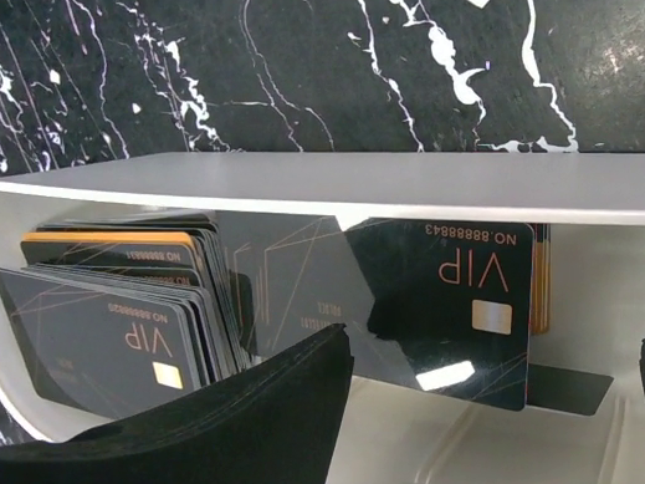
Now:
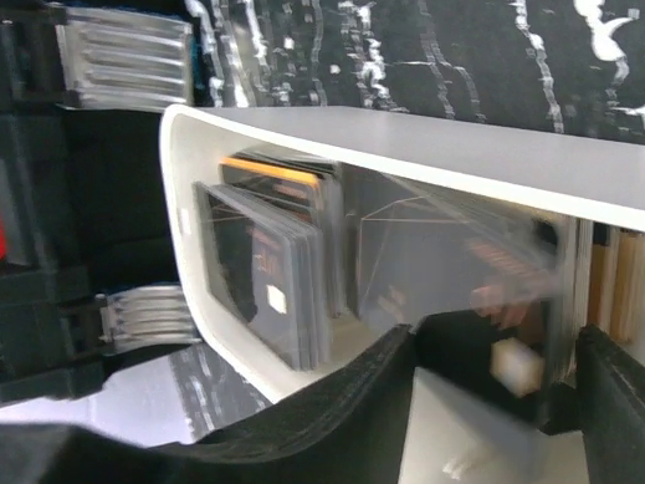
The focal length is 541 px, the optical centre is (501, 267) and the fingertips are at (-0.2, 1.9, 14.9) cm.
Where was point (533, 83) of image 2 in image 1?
[397, 124]
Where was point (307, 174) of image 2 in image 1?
[173, 233]
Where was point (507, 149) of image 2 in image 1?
[426, 176]
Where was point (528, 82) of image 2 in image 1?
[392, 123]
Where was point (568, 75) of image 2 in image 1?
[428, 116]
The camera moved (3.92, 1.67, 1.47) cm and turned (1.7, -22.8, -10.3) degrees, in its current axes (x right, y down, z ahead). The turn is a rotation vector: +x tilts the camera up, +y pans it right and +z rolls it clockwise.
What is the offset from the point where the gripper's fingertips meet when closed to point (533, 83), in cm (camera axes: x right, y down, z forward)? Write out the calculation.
Same point in image 1: (397, 124)
Lens distortion: small
Corrected for the turn = (397, 124) rotated by (-1.7, 22.8, 10.3) degrees = (640, 143)
Parallax in x = 640 - 533 = 107 px
Pixels from centre = 640 - 501 = 139 px
Depth = (focal length * move right - pixels from centre * move ahead) / parallax = (541 * 3.92 - 139 * 1.47) / 107 = (2120.72 - 204.33) / 107 = 1916.39 / 107 = 17.9 cm
Right of the camera = (x - centre x) * depth / focal length = (533 - 501) * 17.9 / 541 = 1.1 cm
Down from the camera = (y - centre y) * depth / focal length = (83 - 267) * 17.9 / 541 = -6.1 cm
Offset = (right, down, depth) - fingertips = (1.1, -6.1, 17.9) - (-0.2, 1.9, 14.9) = (1.3, -8.0, 3.0) cm
Is that point where the fingertips would close? no
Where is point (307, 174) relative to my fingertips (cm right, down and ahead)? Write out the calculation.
Same point in image 1: (173, 233)
Lens distortion: small
Corrected for the turn = (173, 233) rotated by (-1.7, 22.8, 10.3) degrees = (428, 220)
Parallax in x = 428 - 307 = 121 px
Pixels from centre = 428 - 501 = -73 px
Depth = (focal length * move right - pixels from centre * move ahead) / parallax = (541 * 3.92 - (-73) * 1.47) / 121 = (2120.72 - (-107.31)) / 121 = 2228.03 / 121 = 18.4 cm
Right of the camera = (x - centre x) * depth / focal length = (307 - 501) * 18.4 / 541 = -6.6 cm
Down from the camera = (y - centre y) * depth / focal length = (174 - 267) * 18.4 / 541 = -3.2 cm
Offset = (right, down, depth) - fingertips = (-6.6, -3.2, 18.4) - (-0.2, 1.9, 14.9) = (-6.4, -5.1, 3.5) cm
Is that point where the fingertips would close? no
